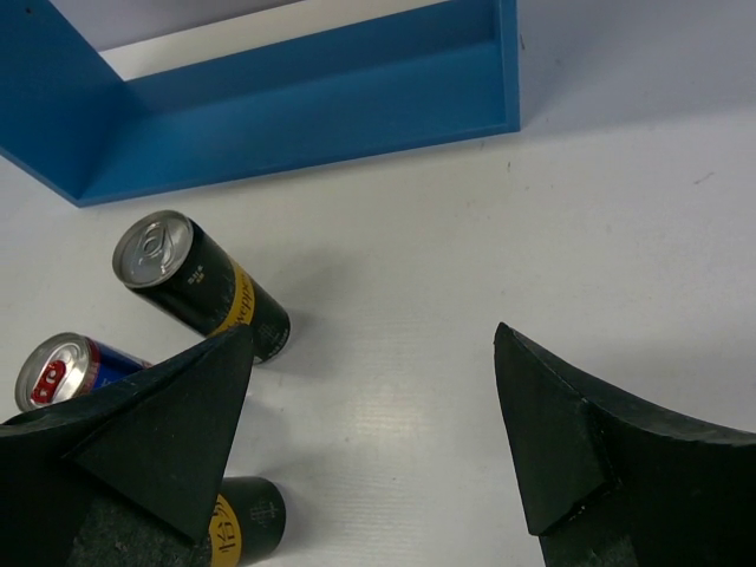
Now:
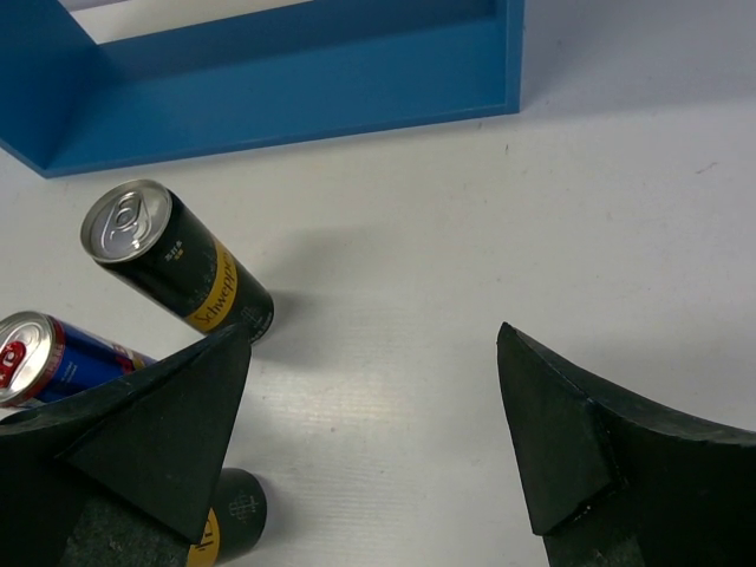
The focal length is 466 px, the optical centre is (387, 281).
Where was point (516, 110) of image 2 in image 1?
[517, 128]
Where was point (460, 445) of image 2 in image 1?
[467, 452]
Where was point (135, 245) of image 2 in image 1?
[161, 270]
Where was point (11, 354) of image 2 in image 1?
[53, 372]
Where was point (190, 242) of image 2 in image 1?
[210, 266]
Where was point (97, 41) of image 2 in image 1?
[124, 78]
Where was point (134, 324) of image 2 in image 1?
[161, 342]
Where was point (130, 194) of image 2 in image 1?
[156, 224]
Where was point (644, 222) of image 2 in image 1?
[643, 233]
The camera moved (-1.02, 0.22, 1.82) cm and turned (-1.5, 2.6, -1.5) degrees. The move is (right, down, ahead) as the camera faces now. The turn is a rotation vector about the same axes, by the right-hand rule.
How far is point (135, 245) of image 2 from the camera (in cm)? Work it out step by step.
Match in image 1: (161, 270)
Lens distortion: small
Corrected for the turn = (161, 270) rotated by (1.5, -2.6, 1.5) degrees = (135, 251)
Shift in y = 251 - 245 = 6 px, too small to triangulate
Depth by eye ≈ 24.1 cm
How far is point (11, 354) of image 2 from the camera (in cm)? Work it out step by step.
Match in image 1: (53, 372)
Lens distortion: small
Corrected for the turn = (53, 372) rotated by (1.5, -2.6, 1.5) degrees = (19, 353)
Shift in x = 19 - 11 = 8 px, too small to triangulate
Depth by eye ≈ 24.5 cm
